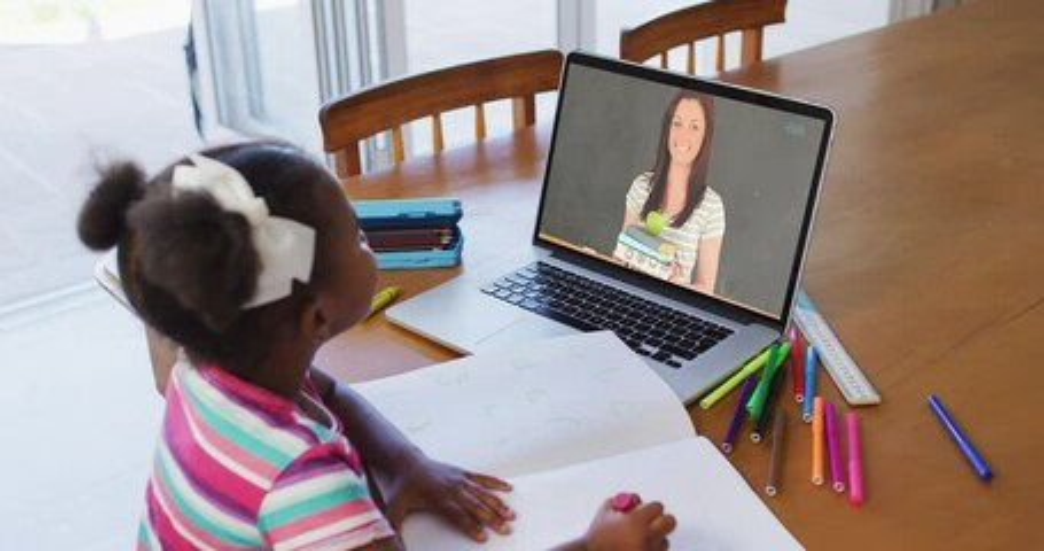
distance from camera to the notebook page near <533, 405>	177cm.
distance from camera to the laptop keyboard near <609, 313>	192cm.
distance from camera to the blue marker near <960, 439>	172cm.
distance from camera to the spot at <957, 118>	247cm.
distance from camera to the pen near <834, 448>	170cm.
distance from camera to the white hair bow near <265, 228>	142cm.
